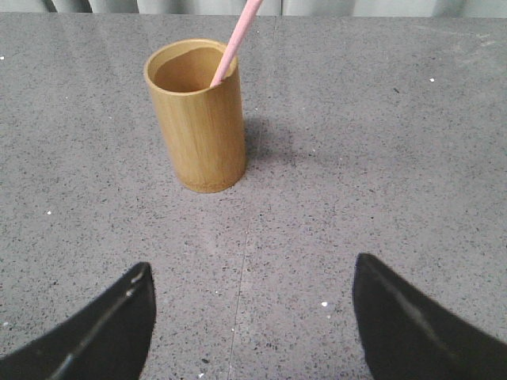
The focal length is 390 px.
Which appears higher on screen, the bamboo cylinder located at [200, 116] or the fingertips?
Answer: the bamboo cylinder located at [200, 116]
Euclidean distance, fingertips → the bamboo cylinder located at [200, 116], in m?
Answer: 0.23
